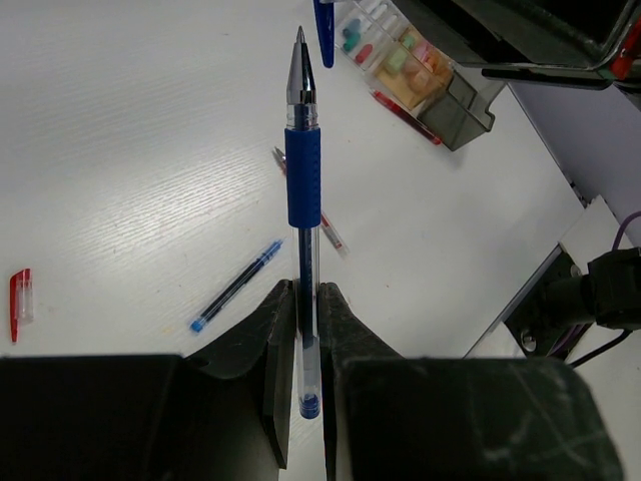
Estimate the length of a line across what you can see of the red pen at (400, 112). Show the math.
True size ~ 11.5 cm
Edges: (373, 91), (440, 143)
Apparent size = sqrt((440 - 373)**2 + (143 - 91)**2) = 85 px
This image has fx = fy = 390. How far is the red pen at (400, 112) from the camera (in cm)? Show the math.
Distance from the camera = focal length * true size / apparent size = 390 * 11.5 / 85 = 52.8 cm
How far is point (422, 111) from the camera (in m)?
0.52
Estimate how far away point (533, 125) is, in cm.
68.8
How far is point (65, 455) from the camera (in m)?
0.03
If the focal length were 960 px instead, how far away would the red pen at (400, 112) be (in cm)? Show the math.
Distance from the camera = focal length * true size / apparent size = 960 * 11.5 / 85 = 129.9 cm
